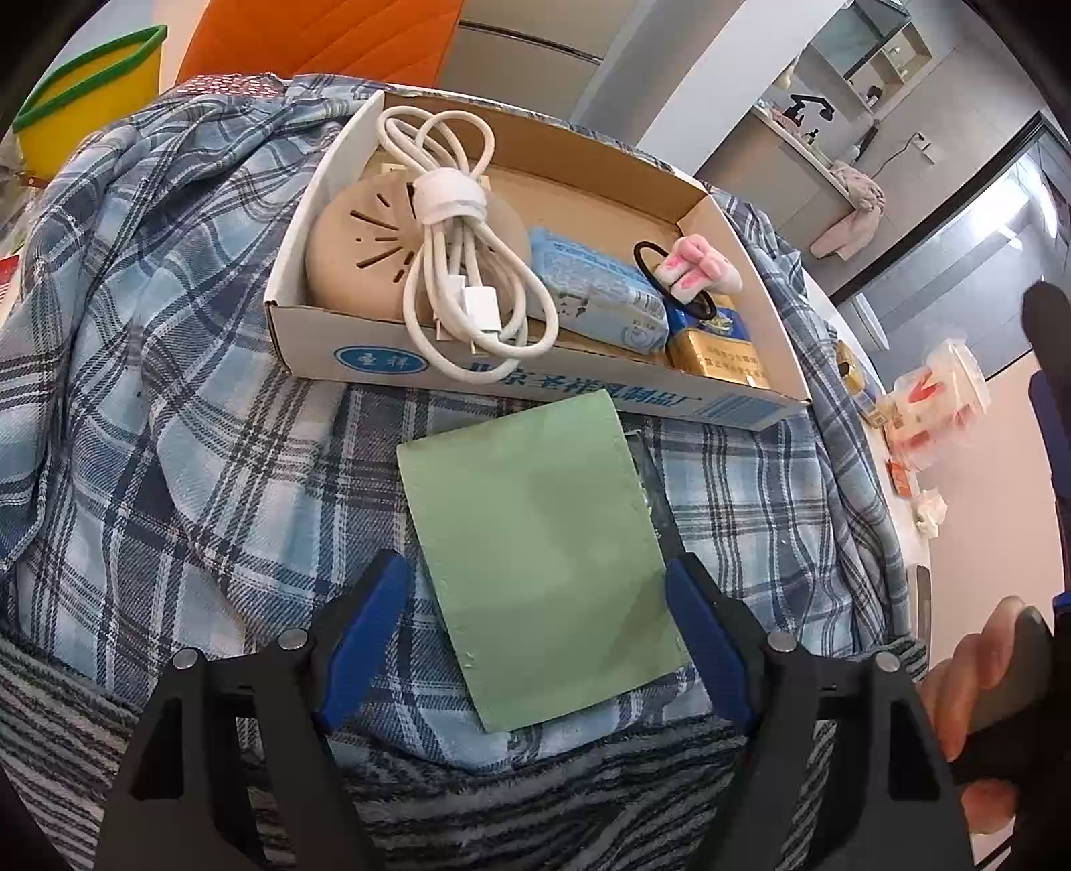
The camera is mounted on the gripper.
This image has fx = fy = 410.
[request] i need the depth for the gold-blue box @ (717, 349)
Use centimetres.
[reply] 19.2 cm
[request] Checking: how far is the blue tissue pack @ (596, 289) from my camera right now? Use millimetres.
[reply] 166 mm
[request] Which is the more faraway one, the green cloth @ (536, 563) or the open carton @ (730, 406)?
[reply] the open carton
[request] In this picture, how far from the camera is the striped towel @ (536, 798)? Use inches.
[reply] 3.3 in
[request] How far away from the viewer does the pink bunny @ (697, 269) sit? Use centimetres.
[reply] 19.1 cm
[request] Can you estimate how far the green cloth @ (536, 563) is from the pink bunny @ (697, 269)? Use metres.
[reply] 0.171 m
